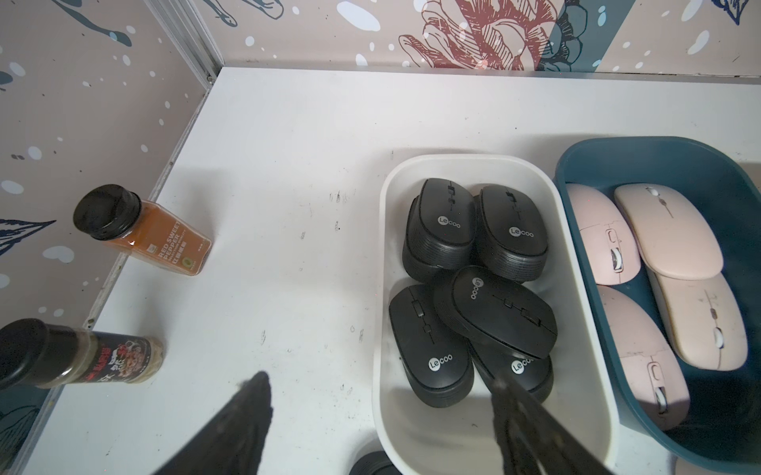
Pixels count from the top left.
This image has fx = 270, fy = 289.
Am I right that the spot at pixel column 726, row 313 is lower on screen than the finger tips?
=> no
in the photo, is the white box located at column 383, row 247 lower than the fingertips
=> no
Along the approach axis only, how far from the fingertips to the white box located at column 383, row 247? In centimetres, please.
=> 13.7
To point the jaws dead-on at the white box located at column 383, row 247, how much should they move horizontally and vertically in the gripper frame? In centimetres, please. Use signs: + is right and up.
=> 0.4, -2.6
